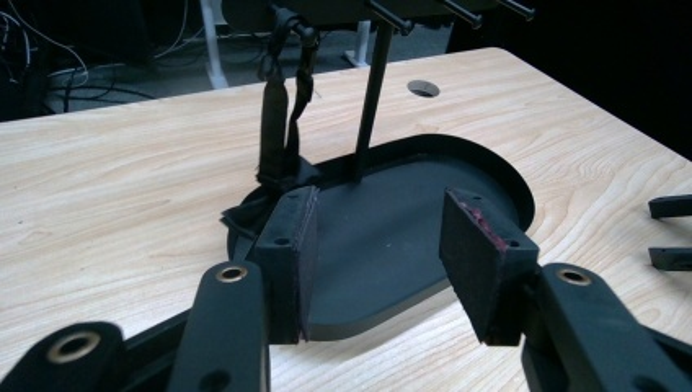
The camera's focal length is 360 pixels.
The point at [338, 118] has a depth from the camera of 17.8 in.
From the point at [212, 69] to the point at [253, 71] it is 9.7 in.
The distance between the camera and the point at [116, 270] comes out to 10.9 in.
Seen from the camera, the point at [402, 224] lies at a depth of 13.4 in.
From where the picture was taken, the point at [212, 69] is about 61.7 in away.
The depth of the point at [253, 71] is 69.5 in.
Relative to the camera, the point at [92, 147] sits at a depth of 14.4 in.
